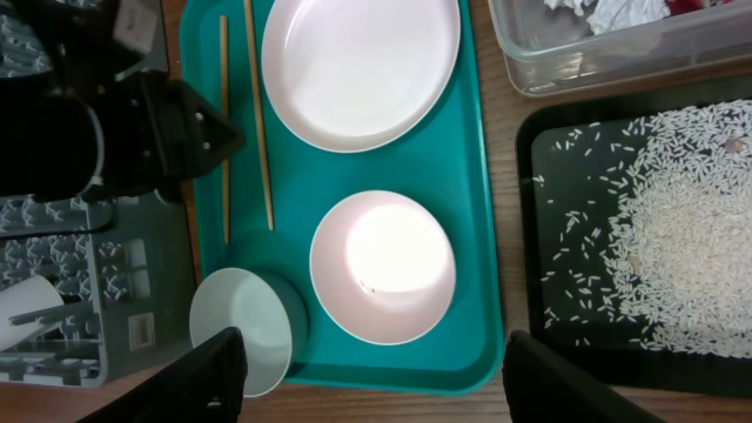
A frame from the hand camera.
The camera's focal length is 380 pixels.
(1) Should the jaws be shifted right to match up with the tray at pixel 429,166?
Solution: Yes
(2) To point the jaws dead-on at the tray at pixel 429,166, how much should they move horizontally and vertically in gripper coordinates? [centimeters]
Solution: 4.7 right, 2.9 down
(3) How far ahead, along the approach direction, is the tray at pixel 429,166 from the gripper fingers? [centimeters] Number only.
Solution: 23.9
